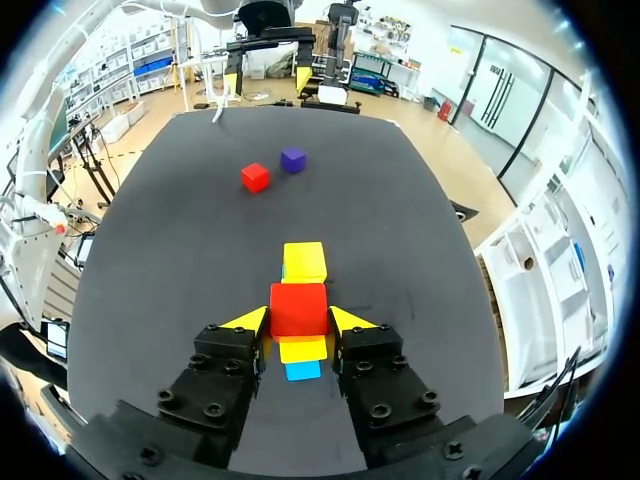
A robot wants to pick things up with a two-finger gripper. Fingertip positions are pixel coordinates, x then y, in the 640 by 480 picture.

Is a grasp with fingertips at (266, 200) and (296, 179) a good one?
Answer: No

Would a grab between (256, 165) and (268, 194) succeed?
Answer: Yes

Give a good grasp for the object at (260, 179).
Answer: [[233, 190], [267, 167]]

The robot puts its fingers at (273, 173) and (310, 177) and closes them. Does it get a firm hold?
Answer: No

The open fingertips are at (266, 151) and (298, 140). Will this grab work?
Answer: No

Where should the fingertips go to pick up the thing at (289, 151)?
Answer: [[275, 161], [310, 163]]

